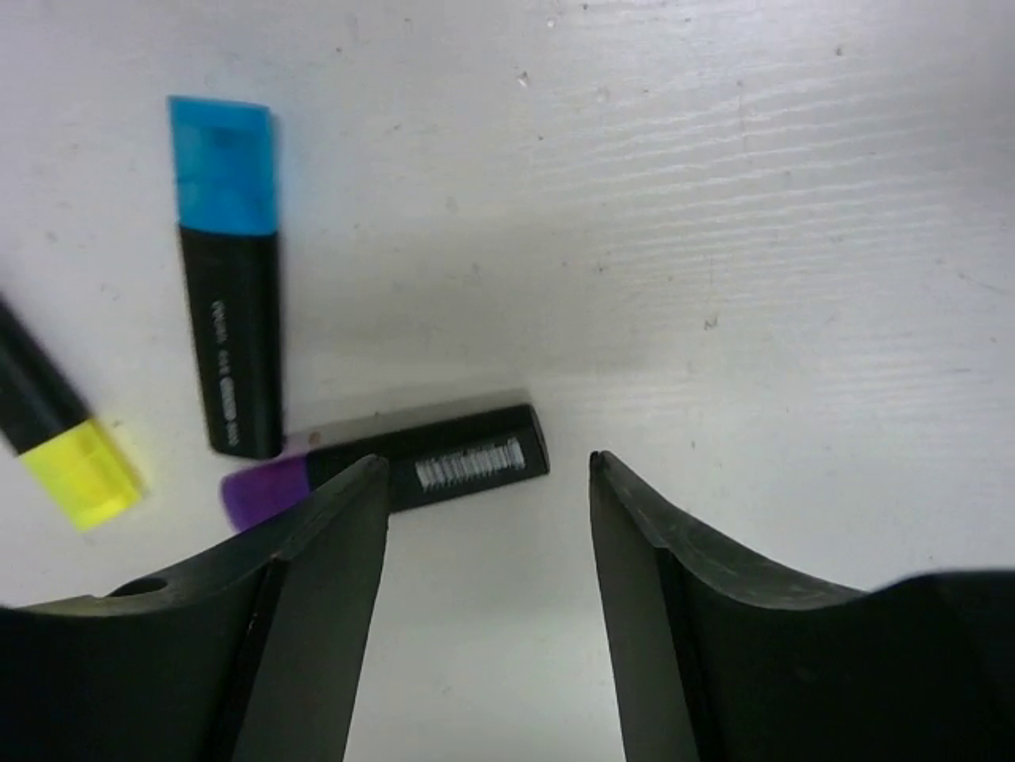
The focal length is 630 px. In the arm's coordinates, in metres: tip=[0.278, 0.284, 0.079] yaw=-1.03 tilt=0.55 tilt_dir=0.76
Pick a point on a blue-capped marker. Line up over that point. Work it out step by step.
Blue-capped marker: at (224, 154)
Going straight down, the gripper lands at: (512, 405)
Gap right in the image ≈ -0.069 m
Gap up in the image ≈ 0.072 m
Image right, in the arm's axes = (cos(yaw), sin(yaw)) = (cos(-1.03), sin(-1.03)) = (0.515, -0.857)
Image up, in the arm's axes = (-sin(yaw), cos(yaw)) = (0.857, 0.515)
Move = gap right · image right + gap up · image up = -0.069 · (0.515, -0.857) + 0.072 · (0.857, 0.515) = (0.026, 0.096) m
Goal = tip + move = (0.278, 0.284) + (0.026, 0.096) = (0.304, 0.380) m
Distance to move = √(0.026² + 0.096²) = 0.099 m
Lined up before the move (within 0.02 m)? 0.099 ≥ 0.02, so no
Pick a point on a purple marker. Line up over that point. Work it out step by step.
Purple marker: at (487, 451)
Going straight down, the gripper lands at: (512, 405)
Gap right in the image ≈ -0.007 m
Gap up in the image ≈ -0.013 m
Image right, in the arm's axes = (cos(yaw), sin(yaw)) = (cos(-1.03), sin(-1.03)) = (0.515, -0.857)
Image up, in the arm's axes = (-sin(yaw), cos(yaw)) = (0.857, 0.515)
Move = gap right · image right + gap up · image up = -0.007 · (0.515, -0.857) + (-0.013) · (0.857, 0.515) = (-0.015, -0.001) m
Goal = tip + move = (0.278, 0.284) + (-0.015, -0.001) = (0.263, 0.283) m
Distance to move = √((-0.015)² + (-0.001)²) = 0.015 m
Lined up before the move (within 0.02 m)? 0.015 < 0.02, so yes
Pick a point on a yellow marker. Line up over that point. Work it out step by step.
Yellow marker: at (61, 445)
Going straight down, the gripper lands at: (512, 405)
Gap right in the image ≈ -0.144 m
Gap up in the image ≈ -0.014 m
Image right, in the arm's axes = (cos(yaw), sin(yaw)) = (cos(-1.03), sin(-1.03)) = (0.515, -0.857)
Image up, in the arm's axes = (-sin(yaw), cos(yaw)) = (0.857, 0.515)
Move = gap right · image right + gap up · image up = -0.144 · (0.515, -0.857) + (-0.014) · (0.857, 0.515) = (-0.086, 0.116) m
Goal = tip + move = (0.278, 0.284) + (-0.086, 0.116) = (0.192, 0.400) m
Distance to move = √((-0.086)² + 0.116²) = 0.144 m
Lined up before the move (within 0.02 m)? 0.144 ≥ 0.02, so no
